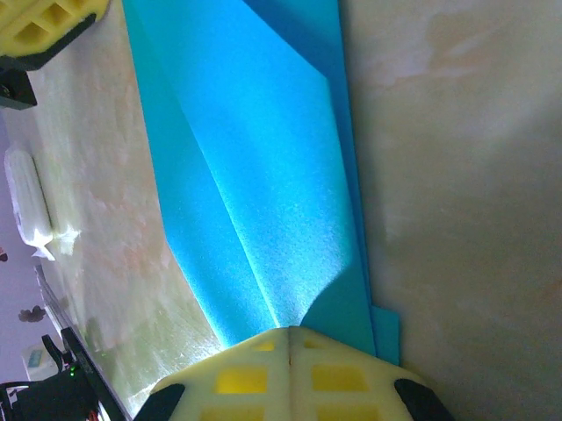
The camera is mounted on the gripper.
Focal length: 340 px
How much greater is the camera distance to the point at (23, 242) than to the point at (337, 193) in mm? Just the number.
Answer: 508
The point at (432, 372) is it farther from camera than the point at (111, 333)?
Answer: Nope.
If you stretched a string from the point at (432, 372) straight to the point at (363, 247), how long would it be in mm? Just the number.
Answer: 28
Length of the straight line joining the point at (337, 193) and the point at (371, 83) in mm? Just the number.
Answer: 22
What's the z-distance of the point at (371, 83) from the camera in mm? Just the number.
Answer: 62
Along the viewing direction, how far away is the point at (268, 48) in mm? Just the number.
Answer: 72
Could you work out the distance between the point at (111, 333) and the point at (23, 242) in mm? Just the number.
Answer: 439
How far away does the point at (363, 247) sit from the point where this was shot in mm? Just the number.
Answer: 71
